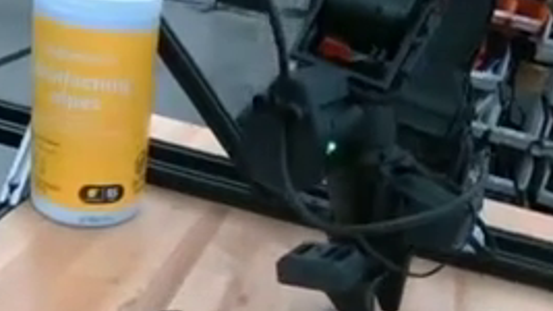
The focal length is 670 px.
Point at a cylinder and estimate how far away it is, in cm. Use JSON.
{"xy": [96, 3], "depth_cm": 52.7}
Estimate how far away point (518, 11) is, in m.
2.05
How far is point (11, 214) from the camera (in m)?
0.62
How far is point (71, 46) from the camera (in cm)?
53.9
